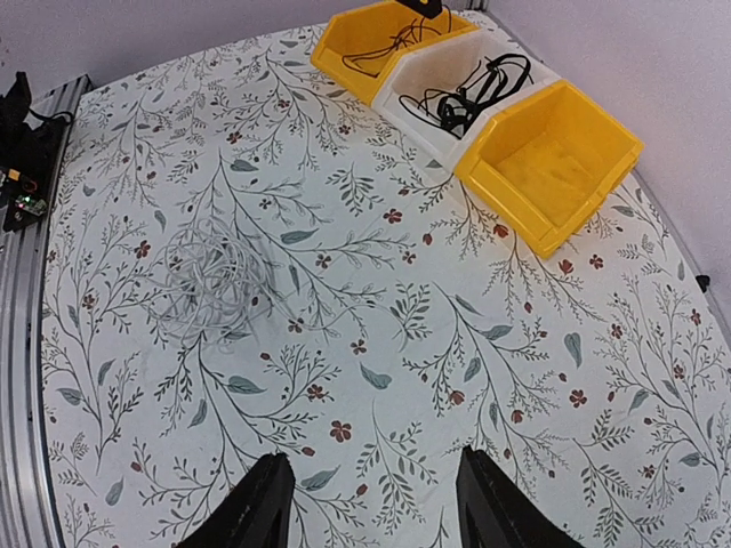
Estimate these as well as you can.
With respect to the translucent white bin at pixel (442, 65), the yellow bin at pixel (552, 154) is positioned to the right in the frame.
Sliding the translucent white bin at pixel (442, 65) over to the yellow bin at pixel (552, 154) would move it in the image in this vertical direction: down.
